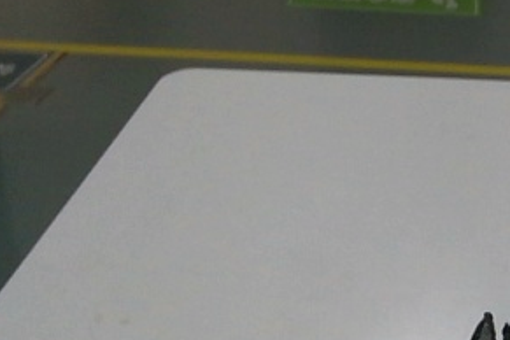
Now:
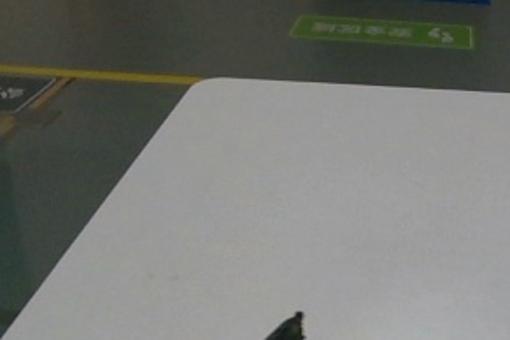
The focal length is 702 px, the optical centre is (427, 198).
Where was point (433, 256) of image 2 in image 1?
[416, 282]
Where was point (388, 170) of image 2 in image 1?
[370, 175]
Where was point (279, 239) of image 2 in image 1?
[243, 262]
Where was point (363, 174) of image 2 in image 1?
[342, 180]
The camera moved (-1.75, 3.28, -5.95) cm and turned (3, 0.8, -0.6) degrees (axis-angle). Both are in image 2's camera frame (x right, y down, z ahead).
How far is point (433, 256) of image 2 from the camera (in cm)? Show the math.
Match in image 1: (416, 282)
Lens distortion: small
Without the rotation = (416, 282) rotated by (-3, -0.8, 0.6) degrees = (405, 319)
Shift in y = 319 − 256 = 63 px
Pixels from centre = 319 − 198 = 121 px
Depth = (focal length × move down − pixels from centre × move ahead) / shift = (702 × 3.28 − 121 × (-5.95)) / 63 = (2302.56 − (-719.95)) / 63 = 3022.51 / 63 = 48.0 cm
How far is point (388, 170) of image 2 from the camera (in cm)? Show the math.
Match in image 1: (370, 175)
Lens distortion: small
Without the rotation = (370, 175) rotated by (-3, -0.8, 0.6) degrees = (360, 211)
Shift in y = 211 − 170 = 41 px
Pixels from centre = 211 − 198 = 13 px
Depth = (focal length × move down − pixels from centre × move ahead) / shift = (702 × 3.28 − 13 × (-5.95)) / 41 = (2302.56 − (-77.35)) / 41 = 2379.91 / 41 = 58.0 cm
